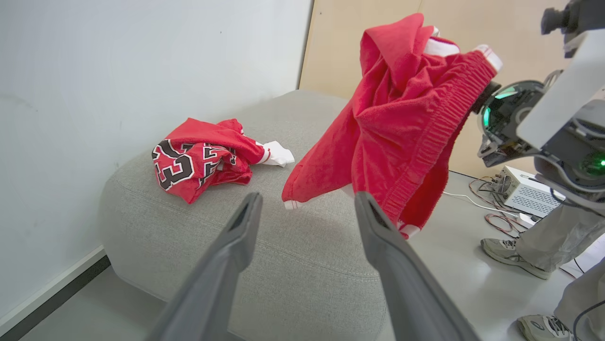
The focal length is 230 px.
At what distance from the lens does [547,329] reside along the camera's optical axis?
1.882ft

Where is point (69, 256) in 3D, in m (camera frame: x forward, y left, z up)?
(0.477, 0.511, -0.164)

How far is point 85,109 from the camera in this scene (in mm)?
423

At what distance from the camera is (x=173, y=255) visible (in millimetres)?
359

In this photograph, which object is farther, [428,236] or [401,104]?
[428,236]

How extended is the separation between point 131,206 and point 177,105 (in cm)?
38.3

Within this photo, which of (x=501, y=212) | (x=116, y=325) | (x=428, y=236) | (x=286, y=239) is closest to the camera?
(x=286, y=239)

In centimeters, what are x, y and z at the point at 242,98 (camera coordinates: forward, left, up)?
(93.1, 24.7, 33.8)

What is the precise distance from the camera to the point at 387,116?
166 millimetres

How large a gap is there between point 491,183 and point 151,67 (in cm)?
178.4

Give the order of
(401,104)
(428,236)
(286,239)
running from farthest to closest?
(428,236) → (286,239) → (401,104)

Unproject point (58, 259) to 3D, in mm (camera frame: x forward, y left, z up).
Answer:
(453, 512, -162)

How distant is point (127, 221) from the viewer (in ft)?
1.21

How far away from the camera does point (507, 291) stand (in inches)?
29.60

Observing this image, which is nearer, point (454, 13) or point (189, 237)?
point (189, 237)

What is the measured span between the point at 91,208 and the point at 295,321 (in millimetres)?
508

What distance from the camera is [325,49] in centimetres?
126.4

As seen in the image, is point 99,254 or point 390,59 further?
point 99,254

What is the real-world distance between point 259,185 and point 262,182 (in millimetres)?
11

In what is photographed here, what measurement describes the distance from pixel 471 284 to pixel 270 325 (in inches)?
29.32

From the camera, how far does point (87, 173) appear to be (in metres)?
0.46

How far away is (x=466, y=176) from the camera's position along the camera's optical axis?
1.48m

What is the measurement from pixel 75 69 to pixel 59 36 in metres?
0.06
